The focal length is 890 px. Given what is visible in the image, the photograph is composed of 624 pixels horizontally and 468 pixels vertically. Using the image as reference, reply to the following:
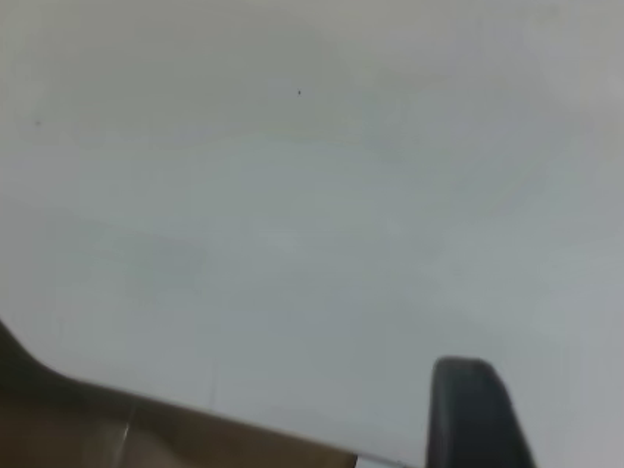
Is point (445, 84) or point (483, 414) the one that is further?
point (445, 84)

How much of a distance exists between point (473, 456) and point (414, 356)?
317 millimetres

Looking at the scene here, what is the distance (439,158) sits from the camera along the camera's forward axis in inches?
17.28

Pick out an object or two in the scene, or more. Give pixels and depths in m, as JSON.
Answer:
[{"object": "table", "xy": [239, 180], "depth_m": 0.427}, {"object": "brown floor", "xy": [19, 456], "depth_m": 1.198}]

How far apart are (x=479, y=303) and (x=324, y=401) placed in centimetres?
8.5

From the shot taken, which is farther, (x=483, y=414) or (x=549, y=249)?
(x=549, y=249)

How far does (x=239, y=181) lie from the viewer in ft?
1.40

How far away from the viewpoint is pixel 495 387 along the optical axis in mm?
113

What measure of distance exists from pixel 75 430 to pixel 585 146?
36.96 inches

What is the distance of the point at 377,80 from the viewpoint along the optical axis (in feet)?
1.47

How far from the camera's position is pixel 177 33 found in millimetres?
444

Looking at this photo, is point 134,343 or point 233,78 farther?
point 233,78

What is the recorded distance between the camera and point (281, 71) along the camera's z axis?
443 millimetres

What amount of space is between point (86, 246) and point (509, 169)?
206 mm

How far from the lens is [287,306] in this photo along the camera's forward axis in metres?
0.41

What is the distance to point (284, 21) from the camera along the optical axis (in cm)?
45.1

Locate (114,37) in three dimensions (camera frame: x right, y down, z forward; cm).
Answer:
(-9.9, -9.8, 44.0)

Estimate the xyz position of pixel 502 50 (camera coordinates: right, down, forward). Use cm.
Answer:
(9.6, -9.3, 45.7)
